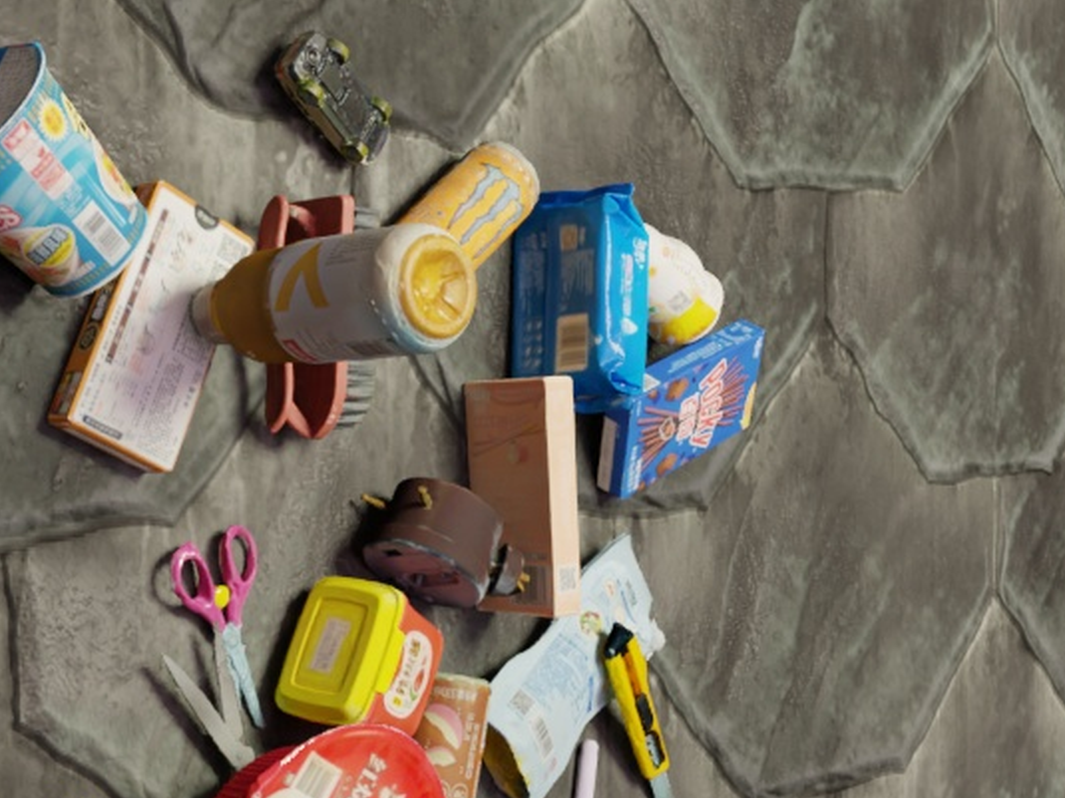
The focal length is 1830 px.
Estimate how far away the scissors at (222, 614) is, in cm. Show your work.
Opposite edges: (241, 526), (251, 728)
Physical span across the view ~ 12.2 cm
Apparent span = sqrt((251 - 241)**2 + (728 - 526)**2) = 202 px
Distance = focal length * physical span / apparent span = 1830 * 12.2 / 202 = 110.5 cm
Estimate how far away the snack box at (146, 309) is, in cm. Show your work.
Opposite edges: (194, 200), (102, 451)
Physical span across the view ~ 15.4 cm
Apparent span = sqrt((194 - 102)**2 + (451 - 200)**2) = 267 px
Distance = focal length * physical span / apparent span = 1830 * 15.4 / 267 = 105.6 cm
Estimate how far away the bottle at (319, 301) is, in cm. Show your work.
Opposite edges: (199, 308), (477, 281)
Physical span across the view ~ 15.2 cm
Apparent span = sqrt((477 - 199)**2 + (308 - 281)**2) = 279 px
Distance = focal length * physical span / apparent span = 1830 * 15.2 / 279 = 99.7 cm
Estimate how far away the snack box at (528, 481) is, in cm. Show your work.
Opposite edges: (519, 378), (529, 616)
Physical span across the view ~ 15.8 cm
Apparent span = sqrt((529 - 519)**2 + (616 - 378)**2) = 238 px
Distance = focal length * physical span / apparent span = 1830 * 15.8 / 238 = 121.5 cm
